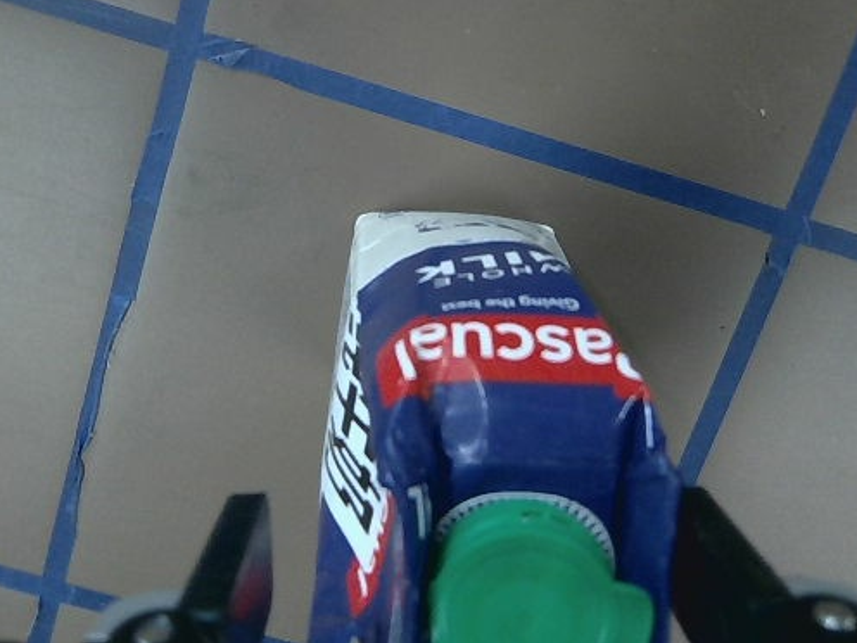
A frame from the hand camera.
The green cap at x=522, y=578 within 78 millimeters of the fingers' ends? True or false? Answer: true
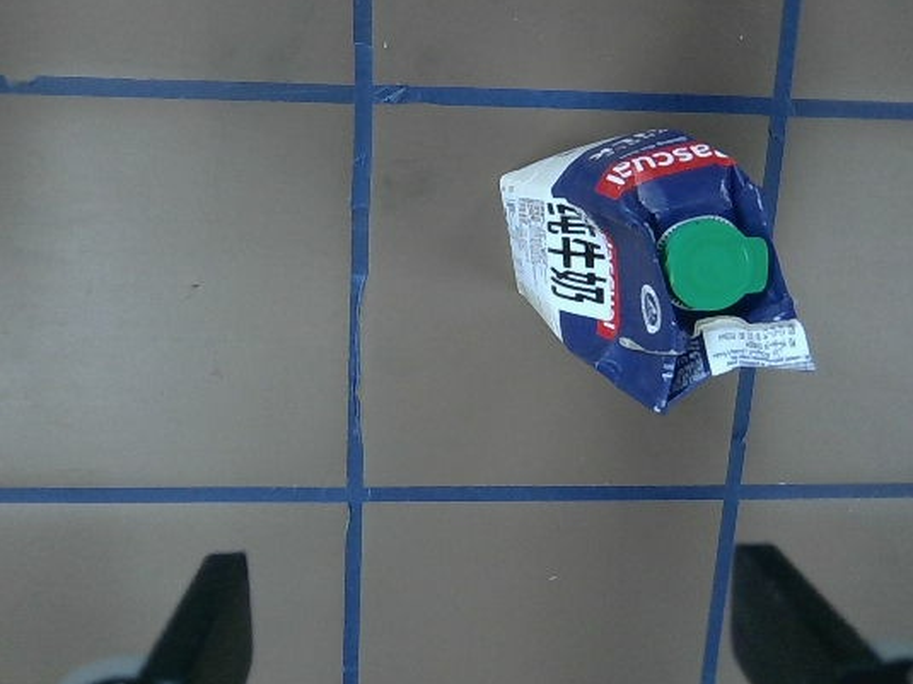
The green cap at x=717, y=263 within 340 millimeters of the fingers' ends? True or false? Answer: true
